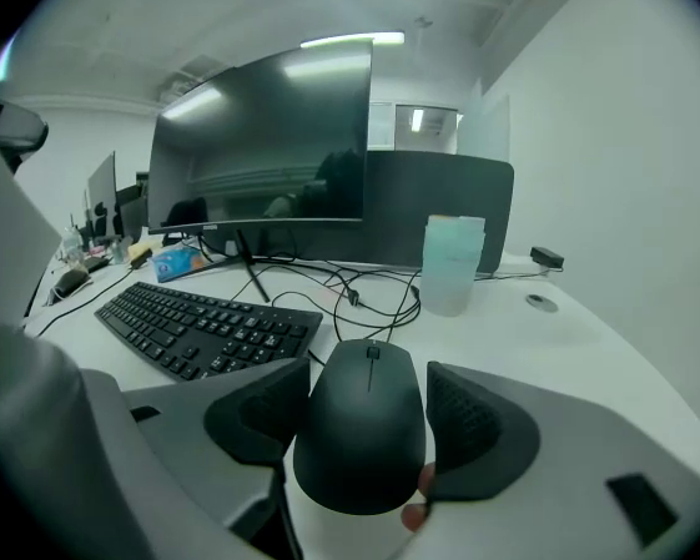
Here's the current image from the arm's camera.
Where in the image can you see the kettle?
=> Kettle not visible.
Locate a mouse with one point.
=> (364, 428)
